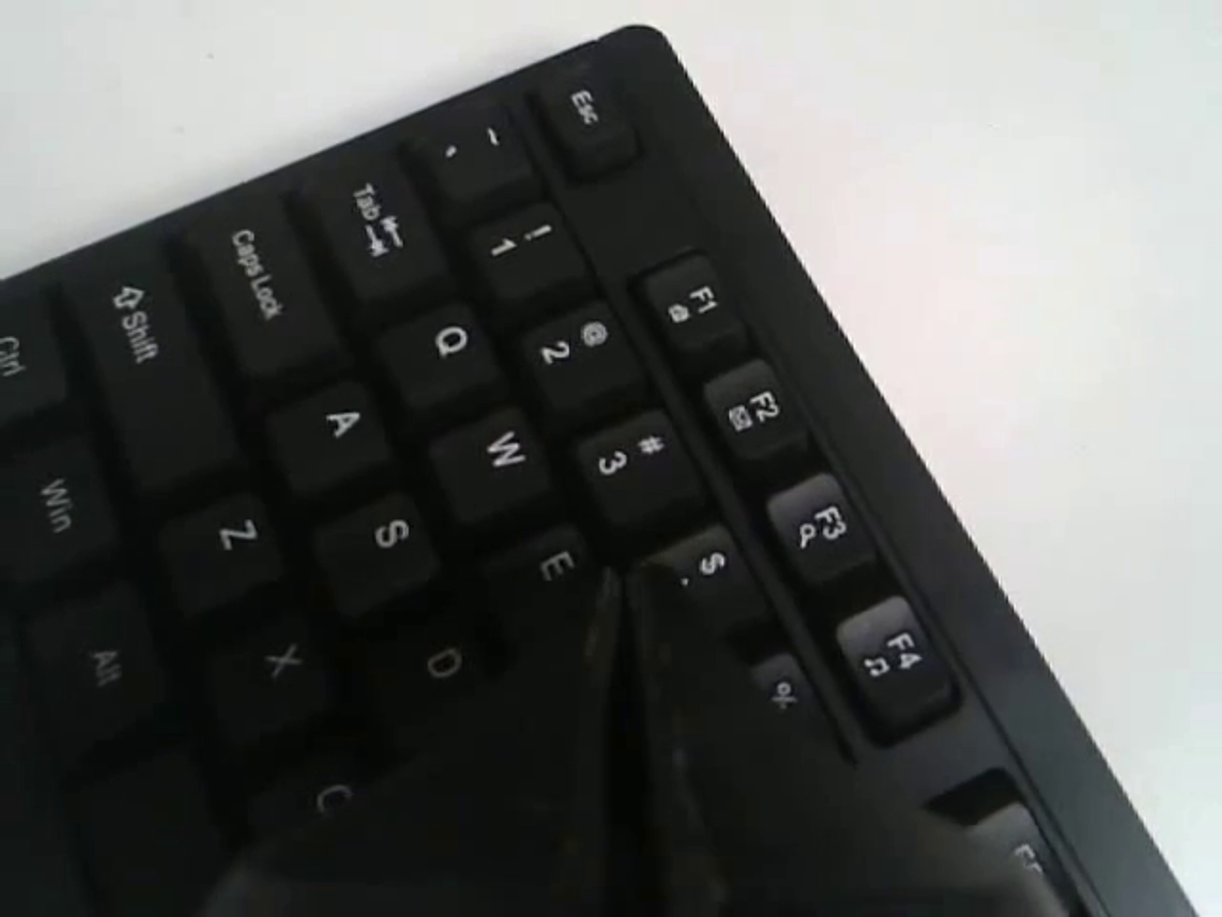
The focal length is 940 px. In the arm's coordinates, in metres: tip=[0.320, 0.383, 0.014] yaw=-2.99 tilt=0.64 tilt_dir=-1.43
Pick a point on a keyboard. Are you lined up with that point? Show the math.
Keyboard: at (503, 348)
Going straight down, the gripper lands at: (619, 685)
Error right in the picture ≈ -0.018 m
Error up in the picture ≈ 0.048 m
Picture right, in the arm's axes = (cos(yaw), sin(yaw)) = (cos(-2.99), sin(-2.99)) = (-0.989, -0.151)
Picture up, in the arm's axes = (-sin(yaw), cos(yaw)) = (0.151, -0.989)
Move = error right × picture right + error up × picture up = -0.018 × (-0.989, -0.151) + 0.048 × (0.151, -0.989) = (0.025, -0.045) m
New position = tip + move = (0.320, 0.383) + (0.025, -0.045) = (0.345, 0.338) m
Length of the move = √(0.025² + (-0.045)²) = 0.051 m
Lined up (within 0.02 m)? 0.051 ≥ 0.02, so no
